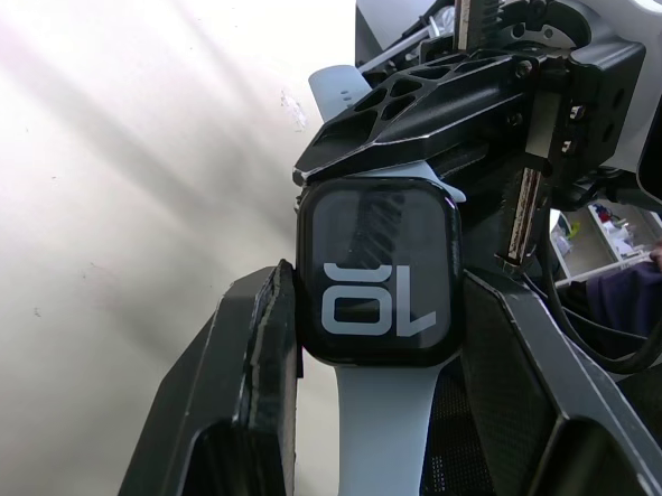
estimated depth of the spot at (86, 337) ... 10.7 cm
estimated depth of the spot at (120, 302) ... 11.8 cm
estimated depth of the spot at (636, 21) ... 11.8 cm
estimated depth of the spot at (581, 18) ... 12.3 cm
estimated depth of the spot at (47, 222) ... 10.9 cm
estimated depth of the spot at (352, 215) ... 9.2 cm
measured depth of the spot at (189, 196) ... 15.4 cm
